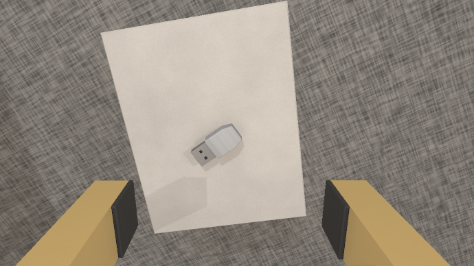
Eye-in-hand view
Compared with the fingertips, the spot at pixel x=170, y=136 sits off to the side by 0.04 m left.
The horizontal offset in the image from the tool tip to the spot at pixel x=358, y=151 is 0.13 m right.
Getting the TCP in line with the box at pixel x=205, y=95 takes 0.01 m left and 0.03 m up.
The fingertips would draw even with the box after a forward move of 0.06 m.
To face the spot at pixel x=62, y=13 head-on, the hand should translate 0.15 m left and 0.09 m up.
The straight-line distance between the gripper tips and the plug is 0.06 m.
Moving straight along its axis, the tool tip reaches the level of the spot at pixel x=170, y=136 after 0.06 m.
